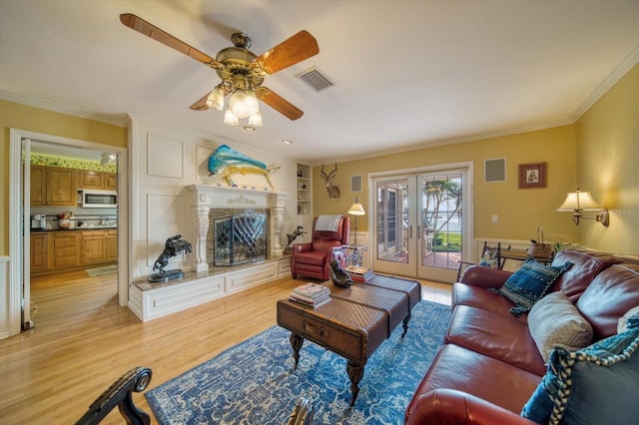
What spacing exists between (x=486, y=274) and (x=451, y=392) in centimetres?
189

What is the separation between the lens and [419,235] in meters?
4.16

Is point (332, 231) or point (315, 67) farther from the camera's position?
point (332, 231)

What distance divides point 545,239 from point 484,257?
0.78 meters

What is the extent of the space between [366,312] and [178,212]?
2954mm

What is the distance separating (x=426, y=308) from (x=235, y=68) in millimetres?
3136

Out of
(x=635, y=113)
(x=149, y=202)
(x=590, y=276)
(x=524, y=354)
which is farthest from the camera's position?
(x=149, y=202)

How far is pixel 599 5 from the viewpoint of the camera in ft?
4.44

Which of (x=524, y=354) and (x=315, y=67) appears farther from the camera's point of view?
(x=315, y=67)

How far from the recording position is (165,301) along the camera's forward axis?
275 cm

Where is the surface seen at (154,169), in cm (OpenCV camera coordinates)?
(-218, -57, 308)

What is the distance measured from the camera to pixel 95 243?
16.6 feet

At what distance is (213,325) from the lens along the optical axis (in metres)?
2.49

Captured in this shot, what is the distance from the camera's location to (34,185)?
4492mm

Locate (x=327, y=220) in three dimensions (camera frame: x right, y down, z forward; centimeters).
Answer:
(16, 16, 446)

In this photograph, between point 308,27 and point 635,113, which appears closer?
point 308,27

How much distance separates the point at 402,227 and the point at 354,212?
0.97 m

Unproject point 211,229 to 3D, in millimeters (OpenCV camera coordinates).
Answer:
(-1764, 285, 3805)

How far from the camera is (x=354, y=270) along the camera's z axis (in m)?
2.52

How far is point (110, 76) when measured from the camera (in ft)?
6.60

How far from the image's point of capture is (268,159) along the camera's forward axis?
4.61 meters

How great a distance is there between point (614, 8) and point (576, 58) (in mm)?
534

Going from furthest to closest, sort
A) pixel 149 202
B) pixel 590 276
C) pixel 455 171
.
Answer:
1. pixel 455 171
2. pixel 149 202
3. pixel 590 276
